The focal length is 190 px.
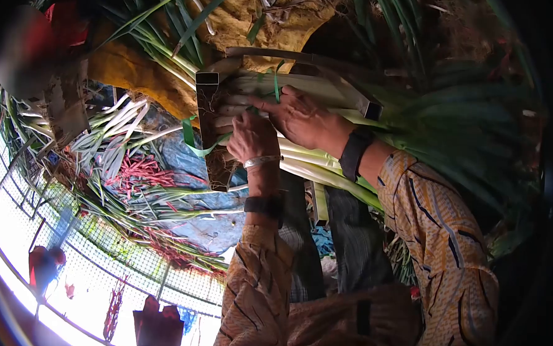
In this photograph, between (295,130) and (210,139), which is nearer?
(295,130)

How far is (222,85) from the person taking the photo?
303mm

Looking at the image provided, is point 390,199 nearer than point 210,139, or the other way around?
point 390,199

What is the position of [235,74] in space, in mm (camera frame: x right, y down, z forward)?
(-80, -197, 340)

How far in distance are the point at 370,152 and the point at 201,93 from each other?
271mm

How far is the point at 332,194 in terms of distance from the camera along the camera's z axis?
2.004 feet

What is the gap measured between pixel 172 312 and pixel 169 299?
0.565ft

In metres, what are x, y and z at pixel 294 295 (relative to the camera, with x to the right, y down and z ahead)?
(0.049, 0.297, 0.393)

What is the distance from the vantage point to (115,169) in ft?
2.554

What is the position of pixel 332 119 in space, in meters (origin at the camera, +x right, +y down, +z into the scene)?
(0.075, -0.070, 0.240)

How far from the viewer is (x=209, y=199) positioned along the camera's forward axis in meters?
0.972

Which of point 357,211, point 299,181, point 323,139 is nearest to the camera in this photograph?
point 323,139

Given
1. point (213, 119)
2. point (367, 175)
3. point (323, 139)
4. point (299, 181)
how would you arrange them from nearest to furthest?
point (367, 175)
point (323, 139)
point (213, 119)
point (299, 181)

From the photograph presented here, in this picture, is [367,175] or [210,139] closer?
[367,175]

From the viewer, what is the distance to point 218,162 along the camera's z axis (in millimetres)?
393

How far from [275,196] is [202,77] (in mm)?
220

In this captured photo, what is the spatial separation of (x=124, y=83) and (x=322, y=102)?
0.713 meters

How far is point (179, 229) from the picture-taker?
121.6cm

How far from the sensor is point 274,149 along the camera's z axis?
0.305 metres

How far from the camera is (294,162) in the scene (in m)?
0.406

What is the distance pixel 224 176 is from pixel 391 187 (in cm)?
34.6

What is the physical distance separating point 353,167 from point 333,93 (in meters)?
0.169

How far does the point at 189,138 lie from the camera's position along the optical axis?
13.61 inches
